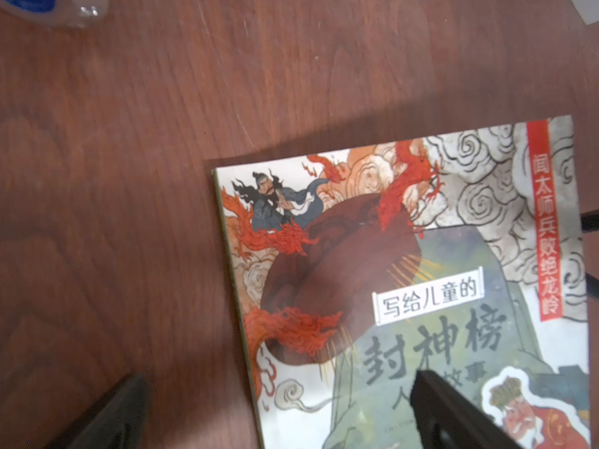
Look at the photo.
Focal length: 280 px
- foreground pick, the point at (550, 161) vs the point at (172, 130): the point at (172, 130)
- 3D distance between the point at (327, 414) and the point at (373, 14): 19.0 centimeters
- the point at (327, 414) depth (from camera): 12.1 centimeters
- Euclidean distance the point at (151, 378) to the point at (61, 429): 2.8 centimeters
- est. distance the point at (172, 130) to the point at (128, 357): 7.8 centimeters
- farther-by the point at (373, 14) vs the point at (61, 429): 7.0 centimeters
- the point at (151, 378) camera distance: 10.0 centimeters
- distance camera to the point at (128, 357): 9.7 centimeters
